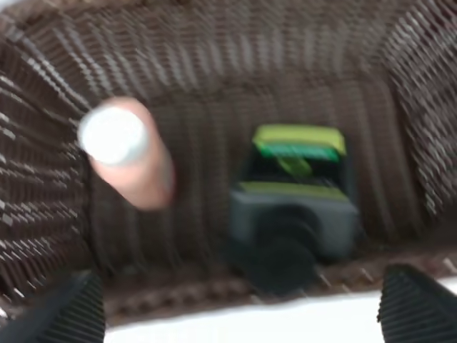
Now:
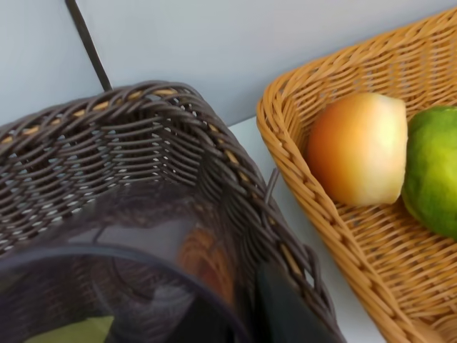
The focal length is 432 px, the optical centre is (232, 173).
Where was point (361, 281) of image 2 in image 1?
out of view
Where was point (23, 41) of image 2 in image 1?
out of view
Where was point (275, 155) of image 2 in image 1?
out of view
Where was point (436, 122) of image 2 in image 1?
out of view
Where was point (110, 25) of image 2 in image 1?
out of view
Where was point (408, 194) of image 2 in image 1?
out of view
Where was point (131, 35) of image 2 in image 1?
out of view
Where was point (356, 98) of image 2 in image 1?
out of view
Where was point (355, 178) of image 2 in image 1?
out of view
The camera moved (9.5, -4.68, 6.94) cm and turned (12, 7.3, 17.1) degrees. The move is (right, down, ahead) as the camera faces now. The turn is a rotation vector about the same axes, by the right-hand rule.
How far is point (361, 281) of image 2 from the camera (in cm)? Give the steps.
In image 1: out of view, so can't triangulate
Depth by eye ≈ 20.5 cm
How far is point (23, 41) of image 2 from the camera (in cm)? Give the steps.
In image 1: out of view, so can't triangulate
Depth by eye ≈ 21.7 cm
